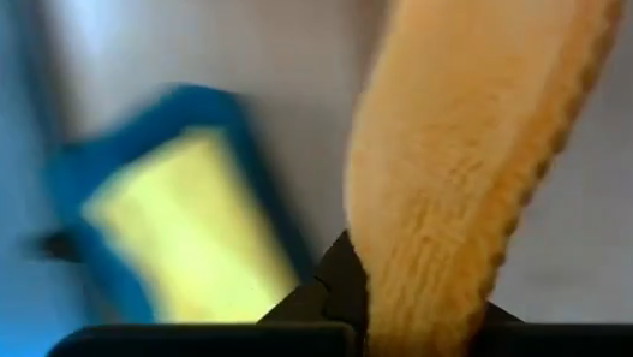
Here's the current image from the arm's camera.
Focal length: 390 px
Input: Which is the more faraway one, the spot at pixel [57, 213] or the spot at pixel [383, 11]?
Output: The spot at pixel [57, 213].
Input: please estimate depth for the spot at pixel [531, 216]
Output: About 11.2 inches.
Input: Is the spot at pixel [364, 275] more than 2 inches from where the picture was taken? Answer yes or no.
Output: Yes.
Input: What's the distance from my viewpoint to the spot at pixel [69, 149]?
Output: About 16.4 inches.
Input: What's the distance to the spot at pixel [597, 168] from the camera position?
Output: About 10.3 inches.
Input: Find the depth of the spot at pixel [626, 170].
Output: About 10.1 inches.
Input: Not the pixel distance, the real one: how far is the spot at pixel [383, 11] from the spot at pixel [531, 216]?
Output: About 7.4 inches.
